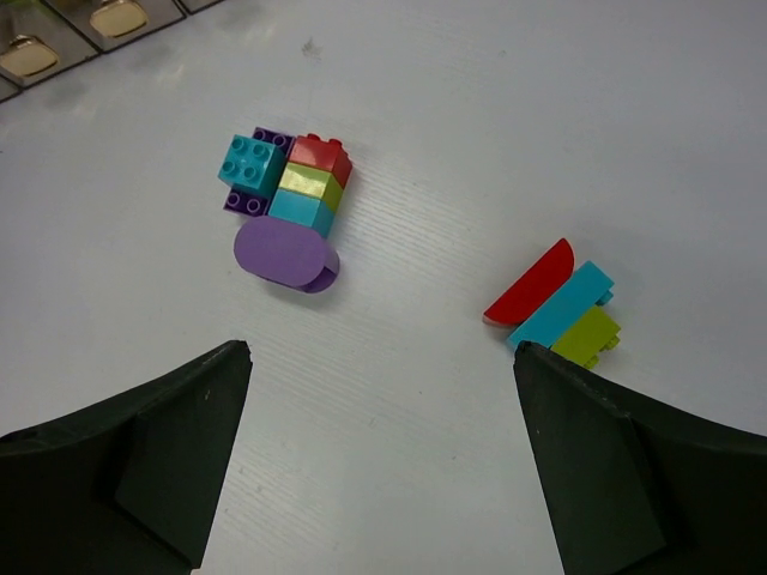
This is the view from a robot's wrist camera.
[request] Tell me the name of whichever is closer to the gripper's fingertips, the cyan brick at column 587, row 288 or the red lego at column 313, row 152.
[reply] cyan brick
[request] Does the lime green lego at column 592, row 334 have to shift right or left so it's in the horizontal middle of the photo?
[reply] left
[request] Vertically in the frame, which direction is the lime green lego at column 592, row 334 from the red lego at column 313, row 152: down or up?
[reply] down
